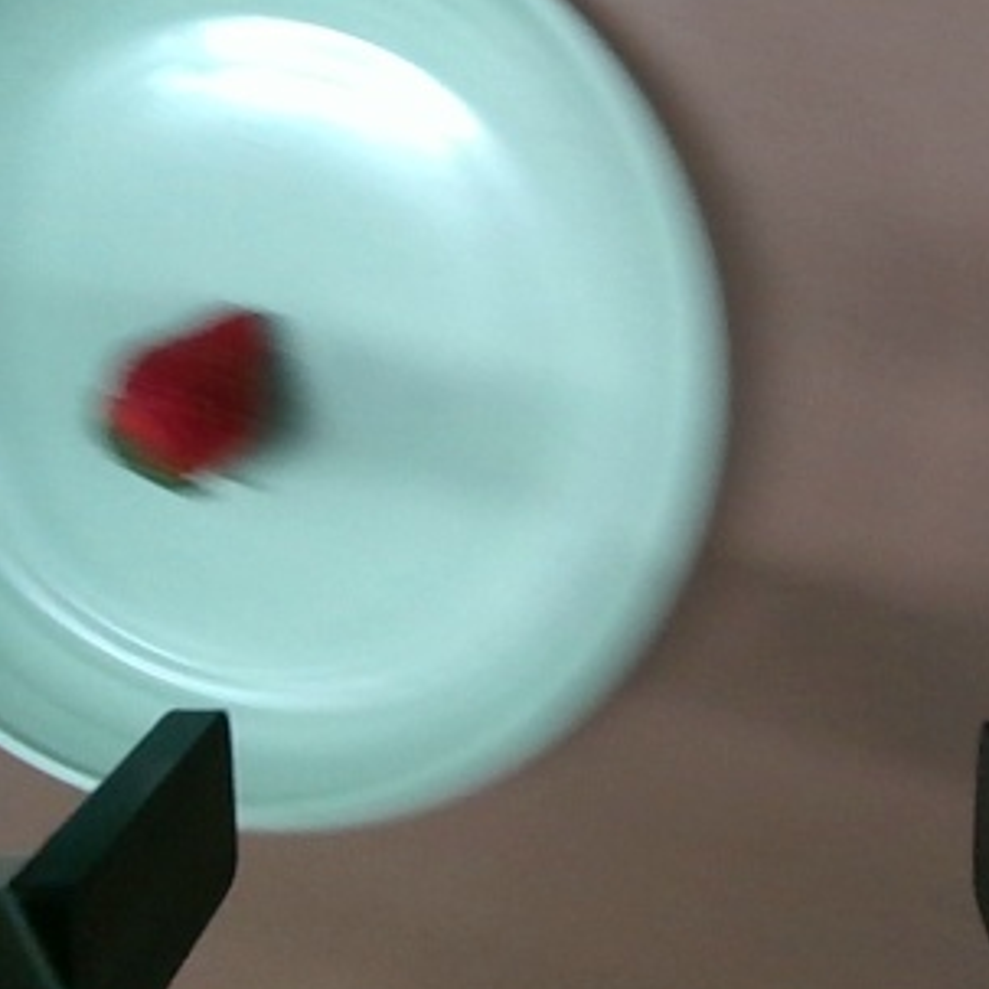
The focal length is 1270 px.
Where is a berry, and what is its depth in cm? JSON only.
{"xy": [194, 396], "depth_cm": 24.8}
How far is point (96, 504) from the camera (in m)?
0.276
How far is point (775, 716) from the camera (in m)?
0.277
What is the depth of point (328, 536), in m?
0.273
